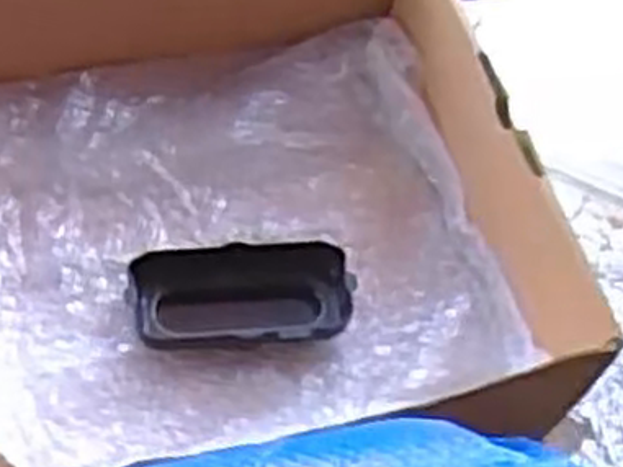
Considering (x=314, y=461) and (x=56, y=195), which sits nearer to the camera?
(x=314, y=461)

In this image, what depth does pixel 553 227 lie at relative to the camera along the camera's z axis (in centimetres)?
57.9

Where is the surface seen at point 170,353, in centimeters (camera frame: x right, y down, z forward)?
(-6.9, 5.9, 57.9)

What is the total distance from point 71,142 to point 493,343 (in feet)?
0.80

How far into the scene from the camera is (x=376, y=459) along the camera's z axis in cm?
34.5

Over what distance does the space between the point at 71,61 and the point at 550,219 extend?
27.2cm

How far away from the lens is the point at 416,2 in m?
0.65

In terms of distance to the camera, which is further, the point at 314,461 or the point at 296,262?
the point at 296,262

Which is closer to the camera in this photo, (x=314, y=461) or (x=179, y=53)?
(x=314, y=461)

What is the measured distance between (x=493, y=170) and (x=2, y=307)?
253mm

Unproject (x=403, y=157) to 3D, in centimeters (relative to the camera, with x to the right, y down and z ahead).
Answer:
(5.1, -4.2, 66.0)

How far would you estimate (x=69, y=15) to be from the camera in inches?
24.41

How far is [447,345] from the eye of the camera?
0.60 meters

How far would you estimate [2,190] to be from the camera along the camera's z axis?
0.61 m

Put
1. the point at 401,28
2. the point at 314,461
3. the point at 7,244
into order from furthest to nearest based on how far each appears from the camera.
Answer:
the point at 401,28
the point at 7,244
the point at 314,461

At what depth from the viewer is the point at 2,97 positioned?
0.62 meters

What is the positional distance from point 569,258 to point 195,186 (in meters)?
0.20

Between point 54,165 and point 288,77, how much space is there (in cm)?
13.9

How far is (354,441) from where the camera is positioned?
14.12 inches

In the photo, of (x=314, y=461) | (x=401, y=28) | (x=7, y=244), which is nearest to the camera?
(x=314, y=461)

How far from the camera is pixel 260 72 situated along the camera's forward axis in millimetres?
663

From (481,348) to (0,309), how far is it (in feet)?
0.79

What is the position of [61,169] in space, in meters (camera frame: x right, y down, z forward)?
(-0.133, -0.034, 0.620)
